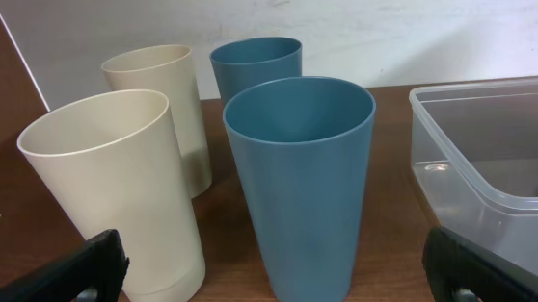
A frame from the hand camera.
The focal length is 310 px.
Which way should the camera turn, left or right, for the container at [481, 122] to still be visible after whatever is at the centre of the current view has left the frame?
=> right
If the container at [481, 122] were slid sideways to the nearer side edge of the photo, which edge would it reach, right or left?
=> right
